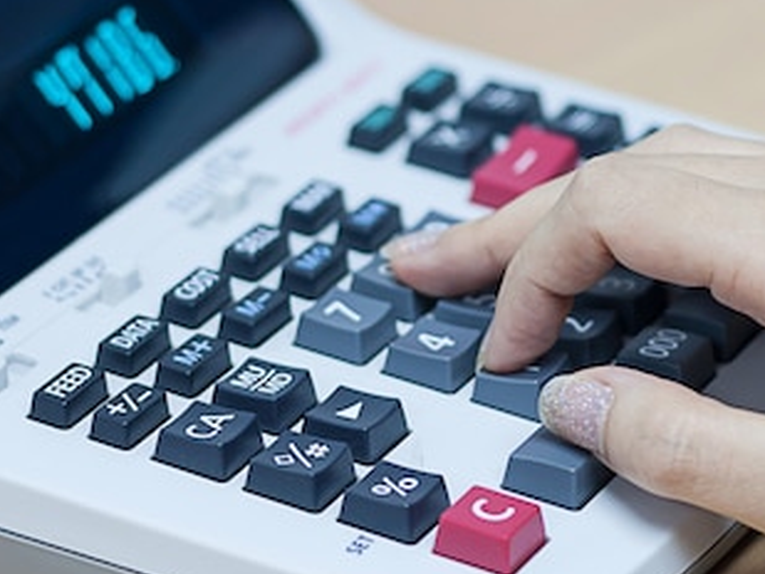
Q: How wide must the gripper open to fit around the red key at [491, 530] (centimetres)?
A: 1.8 centimeters
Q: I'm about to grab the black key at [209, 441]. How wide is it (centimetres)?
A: 1.8 centimeters
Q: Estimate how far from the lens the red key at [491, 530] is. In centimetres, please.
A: 57.0 centimeters
